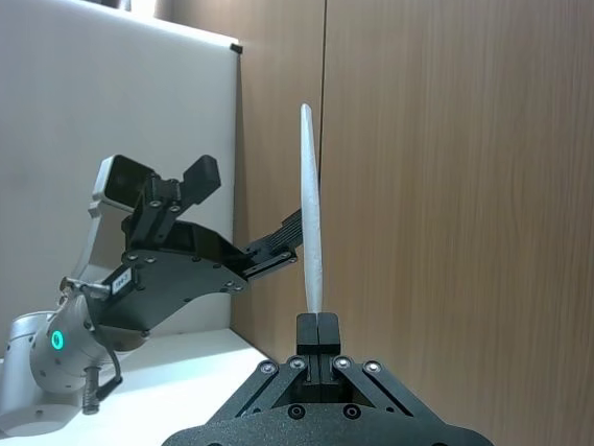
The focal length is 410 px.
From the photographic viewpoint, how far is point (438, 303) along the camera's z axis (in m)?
0.467

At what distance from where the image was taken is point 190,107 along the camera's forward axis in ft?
2.902

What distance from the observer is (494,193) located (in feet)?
1.338

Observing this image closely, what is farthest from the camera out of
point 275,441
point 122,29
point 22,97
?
point 122,29

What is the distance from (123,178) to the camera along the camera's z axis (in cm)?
33.5

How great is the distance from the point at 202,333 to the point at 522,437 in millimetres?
688

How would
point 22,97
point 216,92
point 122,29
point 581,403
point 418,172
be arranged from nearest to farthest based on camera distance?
point 581,403, point 418,172, point 22,97, point 122,29, point 216,92

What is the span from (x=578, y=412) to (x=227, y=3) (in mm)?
1028

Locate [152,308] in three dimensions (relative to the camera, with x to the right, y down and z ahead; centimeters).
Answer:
(-9.3, 5.5, 26.2)

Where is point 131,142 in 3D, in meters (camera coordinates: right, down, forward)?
(-0.337, -0.163, 0.827)

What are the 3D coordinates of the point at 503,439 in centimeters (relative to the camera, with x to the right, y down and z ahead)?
(20.3, 21.3, 40.0)

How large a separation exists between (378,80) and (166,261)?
428 mm

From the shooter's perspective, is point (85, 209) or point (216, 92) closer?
point (85, 209)

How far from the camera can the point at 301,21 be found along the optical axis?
2.331 ft

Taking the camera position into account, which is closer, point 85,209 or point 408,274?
point 408,274

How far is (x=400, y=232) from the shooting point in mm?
520

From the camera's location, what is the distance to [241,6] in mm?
919

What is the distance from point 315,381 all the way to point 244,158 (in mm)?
816

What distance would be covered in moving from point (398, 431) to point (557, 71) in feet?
1.223

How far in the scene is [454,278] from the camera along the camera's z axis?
44.9 centimetres

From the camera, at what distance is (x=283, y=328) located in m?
0.773

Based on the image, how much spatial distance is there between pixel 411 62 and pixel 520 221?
237 millimetres

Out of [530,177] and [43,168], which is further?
[43,168]
